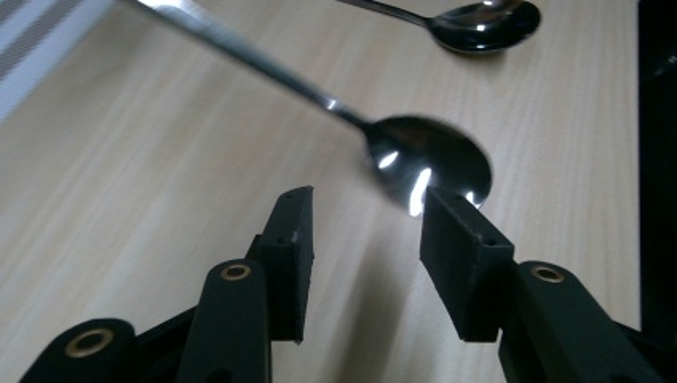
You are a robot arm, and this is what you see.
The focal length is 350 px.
Query: Roughly how far is point [40, 230] from point [406, 179] in the actual scene (inches)?
Result: around 5.5 inches
Query: What's the distance from my viewpoint to point [154, 16] (inches)?
Result: around 6.8 inches
Query: Say which is nearer to the lens: point [40, 230] or point [519, 134].
Result: point [40, 230]
Query: Tell me the distance from the viewpoint to point [406, 187]. (Unit: inches)
Result: around 5.4 inches
Query: From this vantage point, how far off is point [628, 192] (inches)?
Result: around 6.0 inches
Query: How far is point [570, 224] from me, looking through this camera (inches)?
Result: around 5.7 inches
Query: Kindly provide the distance between point [406, 187] and point [154, 16]. (Unit: inches)
Result: around 6.0 inches
Query: How far is point [406, 179] from where the picture was taken (inches)?
Result: around 5.4 inches
